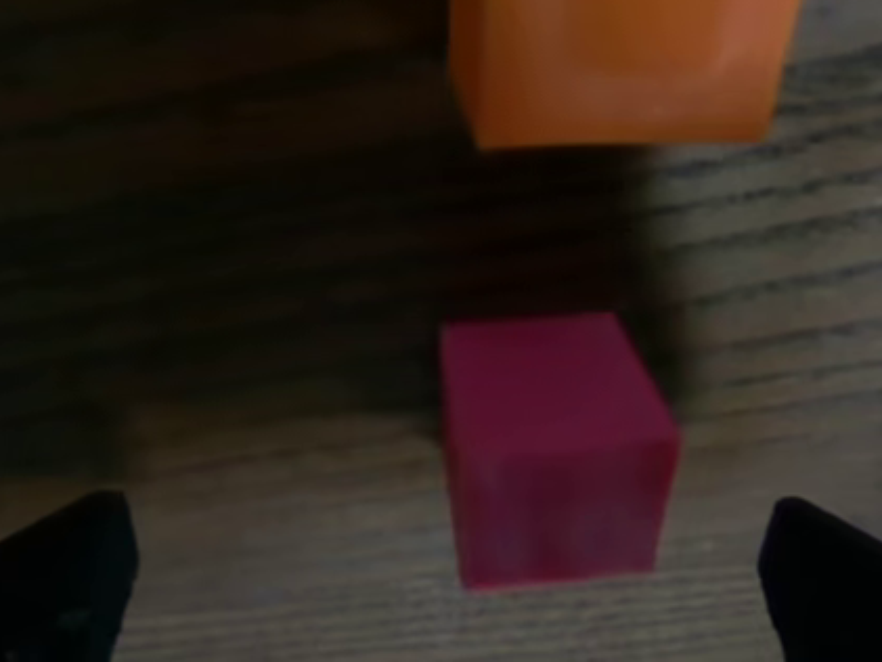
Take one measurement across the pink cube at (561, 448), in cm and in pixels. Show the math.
True size ≈ 3.5 cm
Endpoints: (552, 317), (570, 580)
Size in pixels = √((570 - 552)² + (580 - 317)²) = 264 px
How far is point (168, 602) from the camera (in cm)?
12.3
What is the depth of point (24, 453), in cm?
10.2
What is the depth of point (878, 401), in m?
0.113
